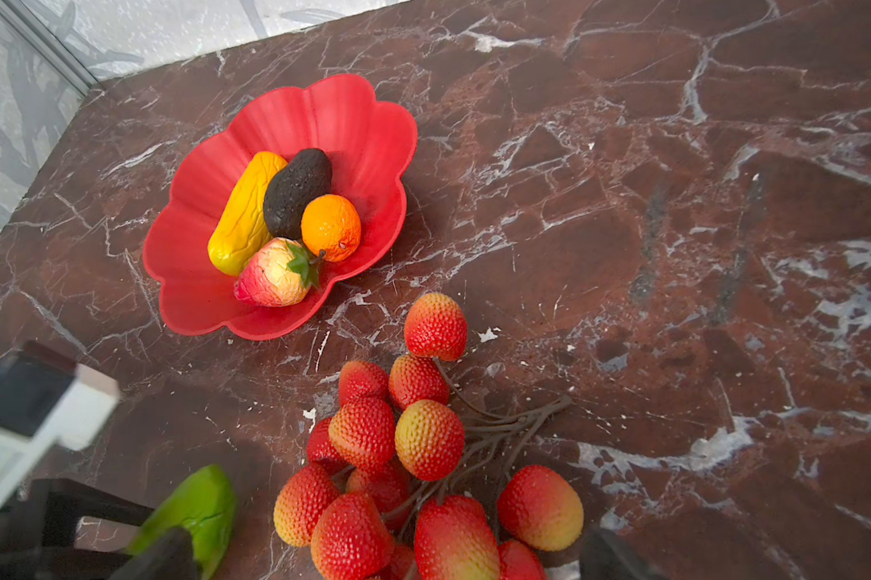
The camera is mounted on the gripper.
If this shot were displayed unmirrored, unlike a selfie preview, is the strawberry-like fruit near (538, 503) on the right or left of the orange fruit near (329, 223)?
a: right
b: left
a
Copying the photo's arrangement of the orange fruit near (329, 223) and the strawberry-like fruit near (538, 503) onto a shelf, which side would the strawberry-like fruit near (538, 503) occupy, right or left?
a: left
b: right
b
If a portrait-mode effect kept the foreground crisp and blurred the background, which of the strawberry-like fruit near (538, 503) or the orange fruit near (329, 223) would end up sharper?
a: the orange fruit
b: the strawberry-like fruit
b
